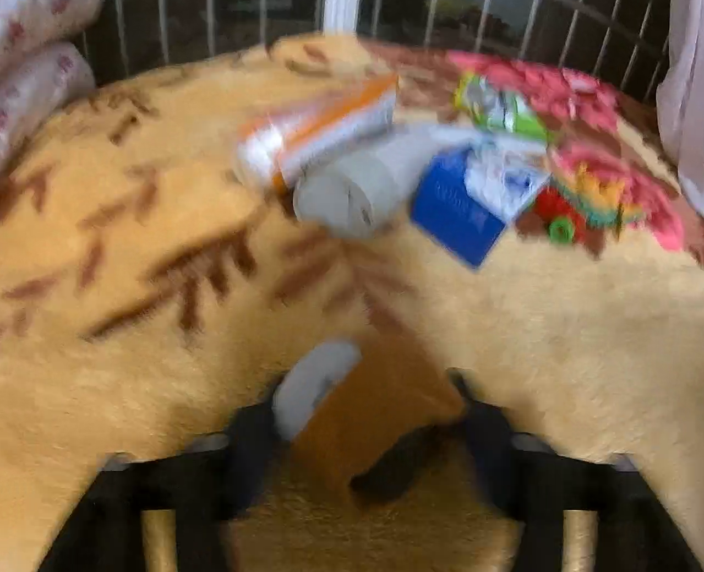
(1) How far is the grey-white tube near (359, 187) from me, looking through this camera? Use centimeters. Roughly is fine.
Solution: Looks like 16 cm.
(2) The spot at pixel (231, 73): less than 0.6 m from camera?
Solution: Yes
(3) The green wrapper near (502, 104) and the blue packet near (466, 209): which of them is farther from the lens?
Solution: The green wrapper is more distant.
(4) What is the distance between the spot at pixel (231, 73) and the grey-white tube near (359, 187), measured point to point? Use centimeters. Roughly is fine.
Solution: The distance is about 35 cm.
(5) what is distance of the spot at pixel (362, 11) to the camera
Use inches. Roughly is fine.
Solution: 20 in from the camera.
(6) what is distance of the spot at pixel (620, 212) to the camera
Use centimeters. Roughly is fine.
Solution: That's 21 cm.
